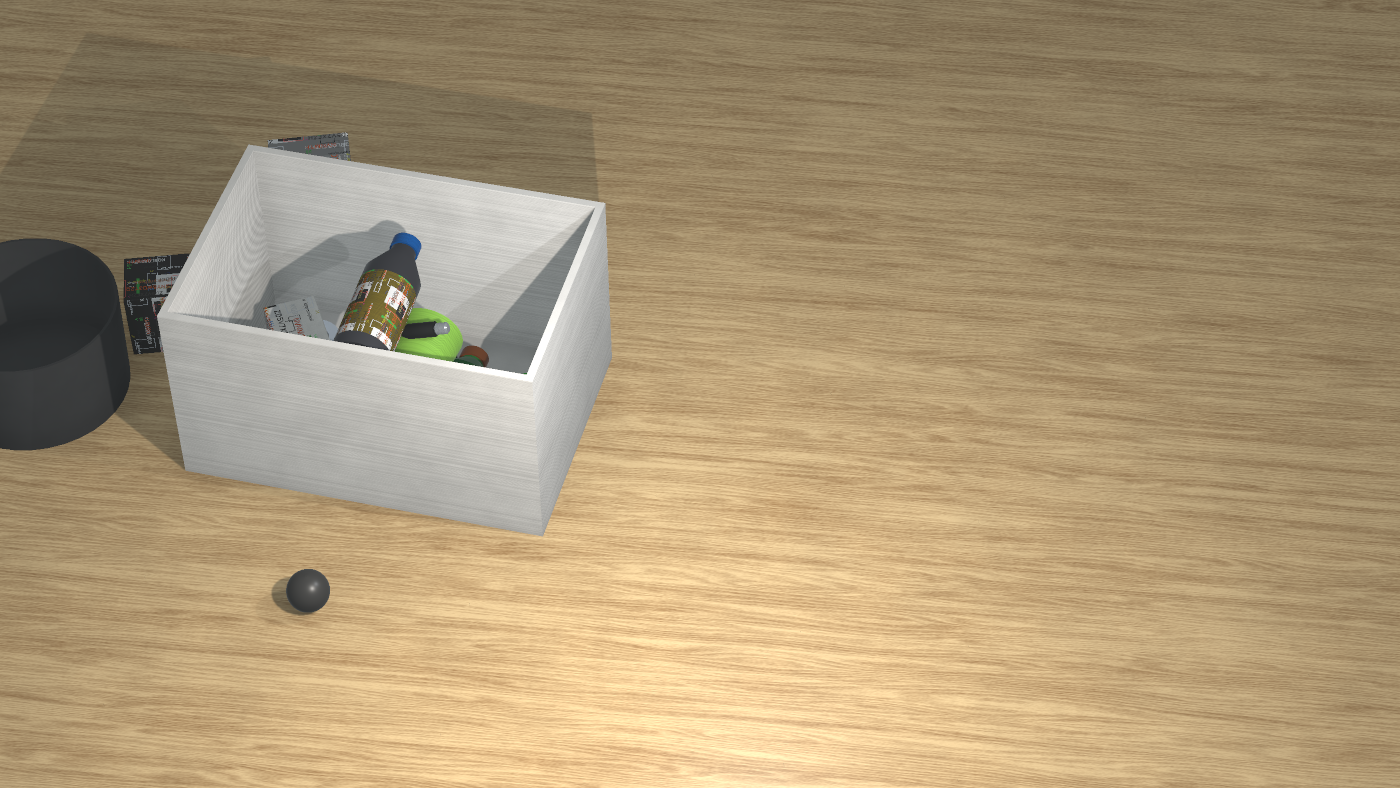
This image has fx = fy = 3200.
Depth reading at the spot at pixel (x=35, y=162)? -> About 3.6 m
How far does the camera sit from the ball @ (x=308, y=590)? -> About 3.1 m
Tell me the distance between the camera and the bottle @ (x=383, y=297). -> About 3.2 m
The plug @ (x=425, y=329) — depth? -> About 3.2 m
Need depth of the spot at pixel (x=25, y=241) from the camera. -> About 3.3 m
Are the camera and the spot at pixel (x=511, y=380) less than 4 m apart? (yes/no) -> Yes
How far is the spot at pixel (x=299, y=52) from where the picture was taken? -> About 3.7 m
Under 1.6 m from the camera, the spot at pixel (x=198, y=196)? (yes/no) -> No
